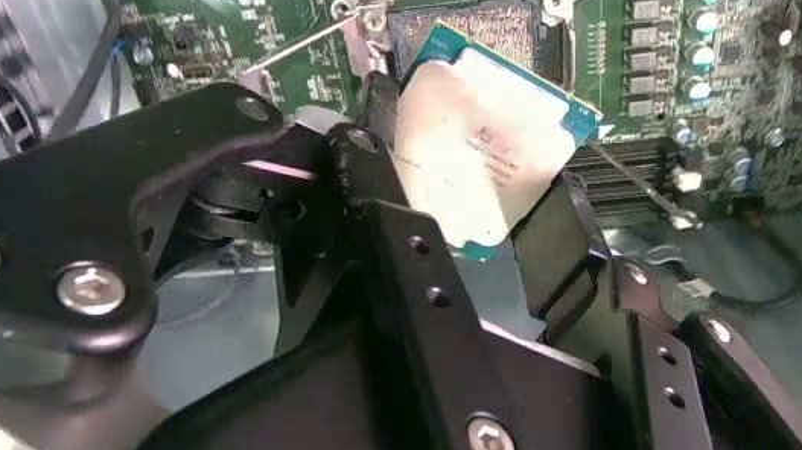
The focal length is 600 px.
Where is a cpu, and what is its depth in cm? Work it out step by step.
Location: (475, 158)
Edges: (398, 107), (546, 188)
Size in pixels = √((546 − 398)² + (188 − 107)²) = 169 px
Physical size ≈ 4.2 cm
Depth = focal length × physical size ÷ size in pixels = 600 × 4.2 ÷ 169 = 14.9 cm
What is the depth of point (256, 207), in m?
0.10
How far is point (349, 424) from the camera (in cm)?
6.4
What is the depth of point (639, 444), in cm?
7.4
